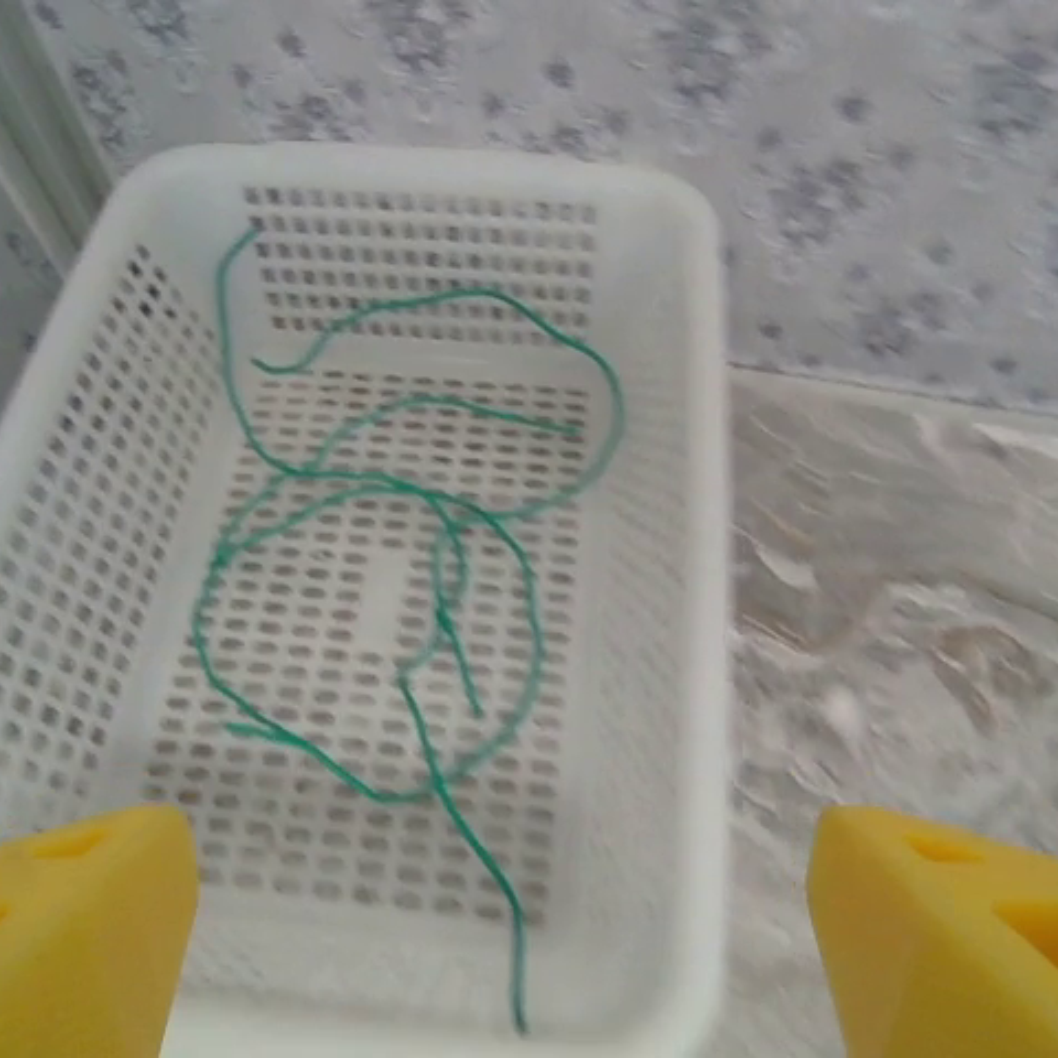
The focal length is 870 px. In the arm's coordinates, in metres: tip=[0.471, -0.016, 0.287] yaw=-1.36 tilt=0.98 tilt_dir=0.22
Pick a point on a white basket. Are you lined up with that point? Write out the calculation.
White basket: pixel (45, 699)
Spot straight below the gripper: (515, 986)
Error right in the picture: about -0.176 m
Error up in the picture: about 0.093 m
Picture right, in the arm's axes = (cos(yaw), sin(yaw)) = (cos(-1.36), sin(-1.36)) = (0.209, -0.978)
Picture up, in the arm's axes = (-sin(yaw), cos(yaw)) = (0.978, 0.209)
Move = error right * picture right + error up * picture up = -0.176 * (0.209, -0.978) + 0.093 * (0.978, 0.209) = (0.054, 0.192) m
New position = tip + move = (0.471, -0.016) + (0.054, 0.192) = (0.525, 0.176) m
Distance to move = sqrt(0.054^2 + 0.192^2) = 0.199 m
Lined up (within 0.02 m)? 0.199 >= 0.02, so no
